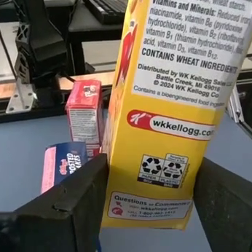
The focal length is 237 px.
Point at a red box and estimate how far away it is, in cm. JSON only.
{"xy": [85, 113], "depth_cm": 30.6}
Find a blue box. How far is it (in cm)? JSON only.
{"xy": [63, 164], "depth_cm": 21.6}
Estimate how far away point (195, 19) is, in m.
0.074
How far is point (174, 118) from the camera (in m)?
0.085
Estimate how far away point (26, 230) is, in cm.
3.8
